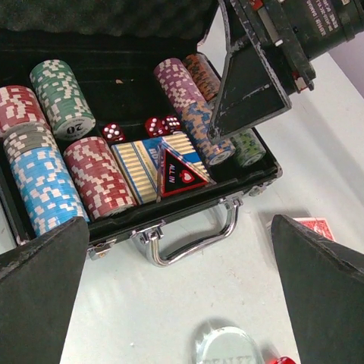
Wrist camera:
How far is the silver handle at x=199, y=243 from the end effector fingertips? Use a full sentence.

The gap between the jaw tips and the silver handle at x=199, y=243 is about 18.5 centimeters.

